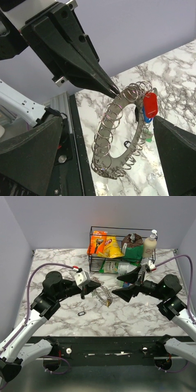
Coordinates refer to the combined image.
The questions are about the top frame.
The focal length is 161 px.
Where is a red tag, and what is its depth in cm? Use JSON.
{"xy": [150, 104], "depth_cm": 20.3}
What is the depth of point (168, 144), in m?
0.107
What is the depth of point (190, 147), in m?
0.077
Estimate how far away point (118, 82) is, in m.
0.765
